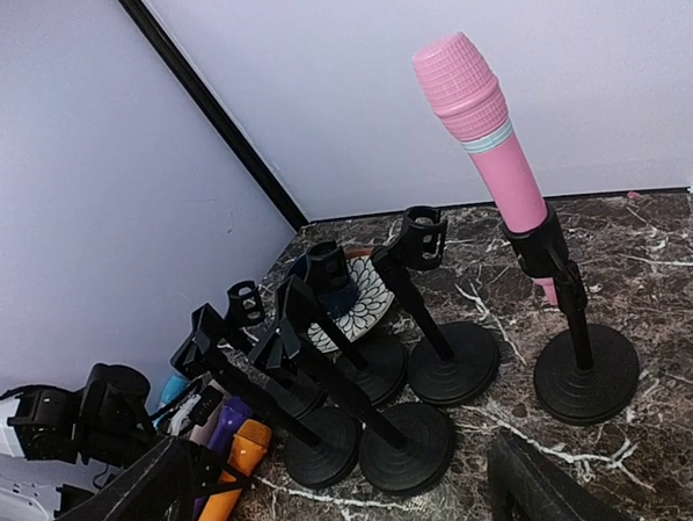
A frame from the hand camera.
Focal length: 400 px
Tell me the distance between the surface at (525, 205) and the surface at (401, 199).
20.2 inches
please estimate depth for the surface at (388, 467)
14.6 inches
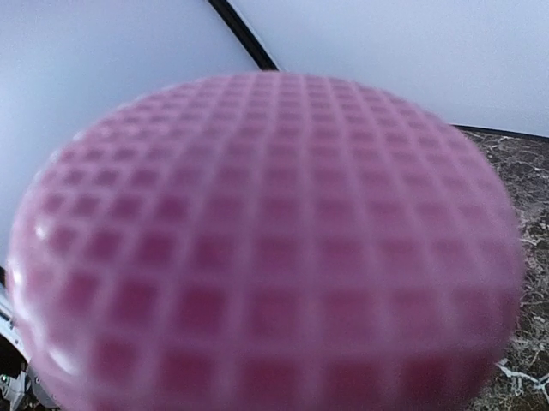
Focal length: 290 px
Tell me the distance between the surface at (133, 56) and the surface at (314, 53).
16.4 inches
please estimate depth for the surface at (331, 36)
21.2 inches
